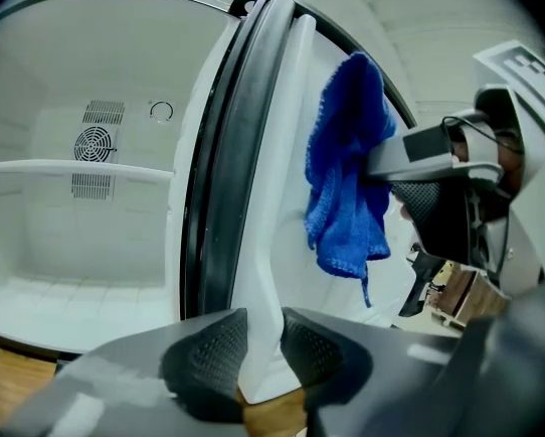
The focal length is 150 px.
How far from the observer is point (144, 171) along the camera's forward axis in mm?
238

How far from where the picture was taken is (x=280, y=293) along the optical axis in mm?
140

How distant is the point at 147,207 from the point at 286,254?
0.985 ft

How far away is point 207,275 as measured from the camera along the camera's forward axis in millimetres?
97

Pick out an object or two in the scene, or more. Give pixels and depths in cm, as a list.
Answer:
- white moulded fridge door (269,272): 9.4 cm

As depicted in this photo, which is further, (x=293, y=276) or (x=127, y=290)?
(x=127, y=290)

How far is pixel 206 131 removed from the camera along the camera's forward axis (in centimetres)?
8.6

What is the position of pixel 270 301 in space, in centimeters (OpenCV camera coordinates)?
(0.0, 5.5, 9.2)

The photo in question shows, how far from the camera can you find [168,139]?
0.823 ft

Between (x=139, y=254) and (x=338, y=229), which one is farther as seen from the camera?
(x=139, y=254)

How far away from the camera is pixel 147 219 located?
10.14 inches

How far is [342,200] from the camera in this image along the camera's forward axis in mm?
104

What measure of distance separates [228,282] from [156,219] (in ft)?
0.889

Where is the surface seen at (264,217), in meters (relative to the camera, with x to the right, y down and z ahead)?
(-0.005, 0.000, 0.096)

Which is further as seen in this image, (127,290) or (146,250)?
(146,250)

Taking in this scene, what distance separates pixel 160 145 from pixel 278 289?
1.092 feet

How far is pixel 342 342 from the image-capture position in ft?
0.179

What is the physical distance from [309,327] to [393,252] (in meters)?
0.283
